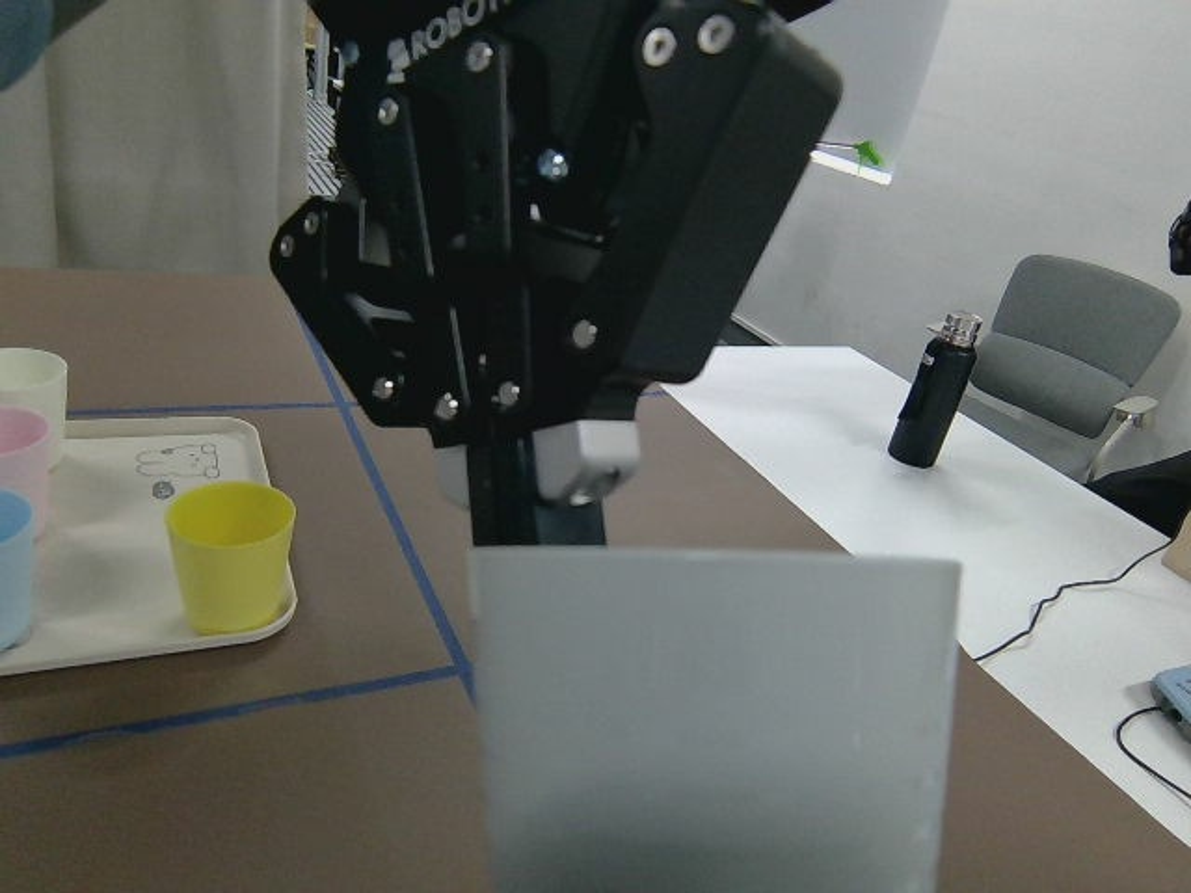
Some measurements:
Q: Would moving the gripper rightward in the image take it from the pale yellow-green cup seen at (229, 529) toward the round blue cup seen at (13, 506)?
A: no
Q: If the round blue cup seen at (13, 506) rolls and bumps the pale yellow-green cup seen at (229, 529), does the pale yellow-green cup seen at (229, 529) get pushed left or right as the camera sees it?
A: right
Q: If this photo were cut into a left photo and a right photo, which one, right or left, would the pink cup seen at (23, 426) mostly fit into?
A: left
